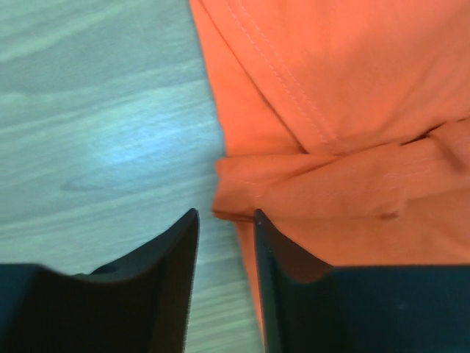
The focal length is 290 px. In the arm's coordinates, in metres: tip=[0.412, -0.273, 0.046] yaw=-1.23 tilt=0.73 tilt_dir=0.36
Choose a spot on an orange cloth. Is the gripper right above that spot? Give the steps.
Orange cloth: at (341, 95)
Going straight down, the gripper lands at: (226, 207)
Gap right in the image ≈ 0.062 m
Gap up in the image ≈ 0.060 m
Image right, in the arm's axes = (cos(yaw), sin(yaw)) = (cos(-1.23), sin(-1.23)) = (0.334, -0.942)
Image up, in the arm's axes = (-sin(yaw), cos(yaw)) = (0.942, 0.334)
Move = gap right × image right + gap up × image up = 0.062 × (0.334, -0.942) + 0.060 × (0.942, 0.334) = (0.077, -0.038) m
Target = tip + move = (0.412, -0.273) + (0.077, -0.038) = (0.489, -0.311) m
Length of the move = √(0.077² + (-0.038)²) = 0.086 m
Lined up (within 0.02 m)? 0.086 ≥ 0.02, so no
